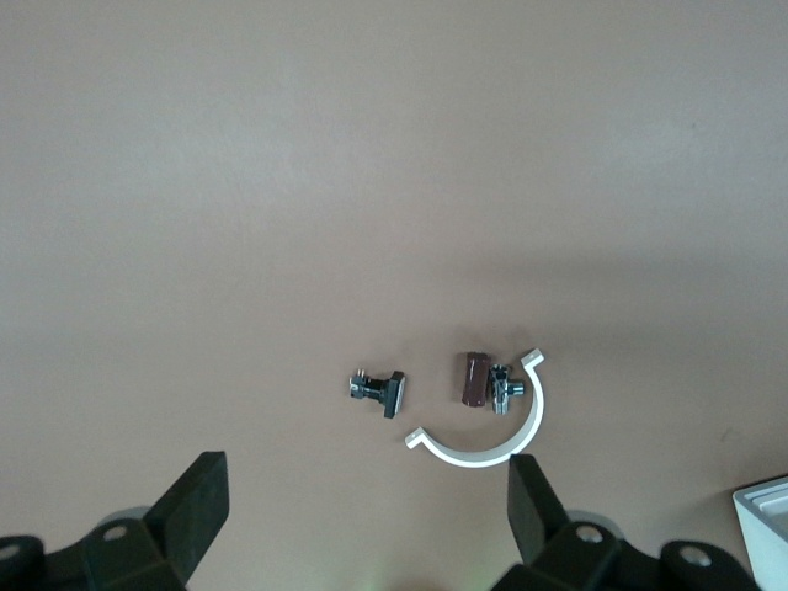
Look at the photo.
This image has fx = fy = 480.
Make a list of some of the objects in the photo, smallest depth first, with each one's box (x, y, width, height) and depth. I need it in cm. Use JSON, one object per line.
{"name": "brown cylinder", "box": [462, 352, 29, 56], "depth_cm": 56.4}
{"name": "metal pipe fitting", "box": [489, 364, 36, 51], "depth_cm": 57.2}
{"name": "white curved plastic handle", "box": [405, 350, 139, 118], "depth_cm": 59.3}

